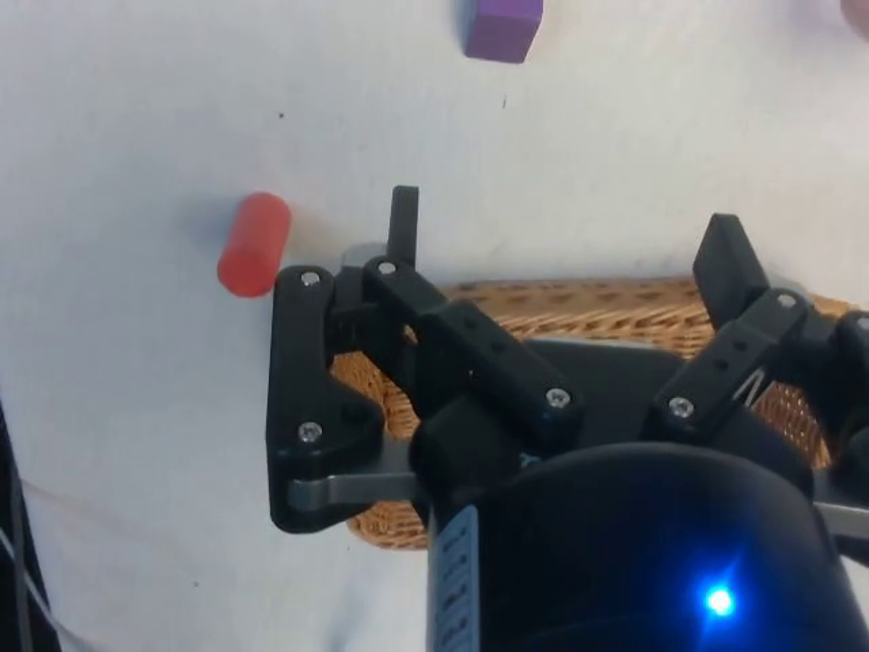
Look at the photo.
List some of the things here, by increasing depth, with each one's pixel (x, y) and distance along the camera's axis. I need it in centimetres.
red cylinder: [249, 264]; 40.2 cm
brown wicker basket: [670, 314]; 41.9 cm

